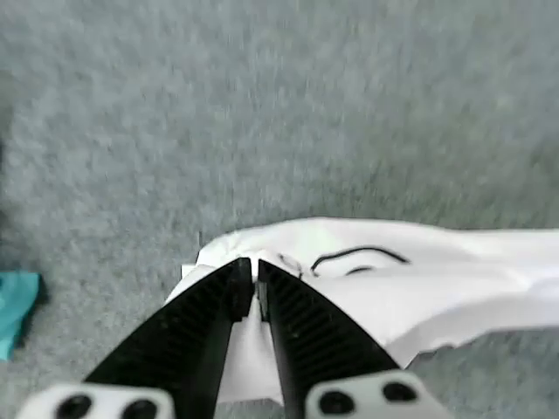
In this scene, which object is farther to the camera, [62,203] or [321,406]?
[62,203]

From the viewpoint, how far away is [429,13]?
0.322 metres

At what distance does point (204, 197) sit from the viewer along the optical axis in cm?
29.6

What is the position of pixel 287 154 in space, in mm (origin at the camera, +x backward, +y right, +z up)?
(-305, 14, 38)

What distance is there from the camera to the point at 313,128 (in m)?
0.308

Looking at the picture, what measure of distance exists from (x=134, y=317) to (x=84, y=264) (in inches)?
2.03

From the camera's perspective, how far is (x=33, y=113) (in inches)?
11.13

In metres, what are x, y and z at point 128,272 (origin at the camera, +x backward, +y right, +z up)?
(-0.285, -0.101, -0.050)

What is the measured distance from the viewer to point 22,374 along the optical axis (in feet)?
0.894

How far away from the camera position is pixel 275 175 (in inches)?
11.96

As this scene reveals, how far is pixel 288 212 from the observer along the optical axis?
11.94 inches

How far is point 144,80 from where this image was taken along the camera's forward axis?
292mm

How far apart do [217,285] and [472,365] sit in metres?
0.285

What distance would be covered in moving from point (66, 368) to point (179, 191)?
0.475ft

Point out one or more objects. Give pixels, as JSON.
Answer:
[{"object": "white shirt", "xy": [394, 279]}]

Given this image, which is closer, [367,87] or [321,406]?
[321,406]

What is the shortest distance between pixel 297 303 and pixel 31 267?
0.243 meters
